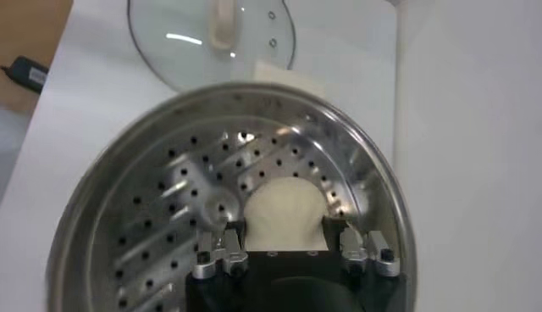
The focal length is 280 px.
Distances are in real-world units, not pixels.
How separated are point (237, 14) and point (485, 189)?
19.29 inches

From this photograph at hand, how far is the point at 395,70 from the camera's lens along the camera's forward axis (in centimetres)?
60.8

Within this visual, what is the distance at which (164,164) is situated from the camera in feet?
0.884

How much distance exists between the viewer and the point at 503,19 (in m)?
0.416

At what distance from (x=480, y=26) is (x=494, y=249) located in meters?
0.347

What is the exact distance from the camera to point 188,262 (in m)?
0.262

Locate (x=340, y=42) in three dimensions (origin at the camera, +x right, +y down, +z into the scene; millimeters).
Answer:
(136, -240, 565)

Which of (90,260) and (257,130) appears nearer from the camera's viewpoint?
(90,260)

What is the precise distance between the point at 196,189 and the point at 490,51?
480 millimetres

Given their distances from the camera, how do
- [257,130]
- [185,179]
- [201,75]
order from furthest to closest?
[201,75] → [257,130] → [185,179]

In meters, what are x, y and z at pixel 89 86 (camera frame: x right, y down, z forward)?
(-0.265, -0.107, 0.399)

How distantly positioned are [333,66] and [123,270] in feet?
1.597

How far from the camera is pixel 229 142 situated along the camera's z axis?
0.299 meters

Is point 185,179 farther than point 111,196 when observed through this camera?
Yes

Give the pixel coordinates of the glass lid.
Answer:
(212, 34)

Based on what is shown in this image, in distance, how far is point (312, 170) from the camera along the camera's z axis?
1.072 ft

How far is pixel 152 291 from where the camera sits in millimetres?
246

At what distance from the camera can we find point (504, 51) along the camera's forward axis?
0.406 m

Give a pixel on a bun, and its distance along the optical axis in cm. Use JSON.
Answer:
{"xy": [284, 214], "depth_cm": 22.1}
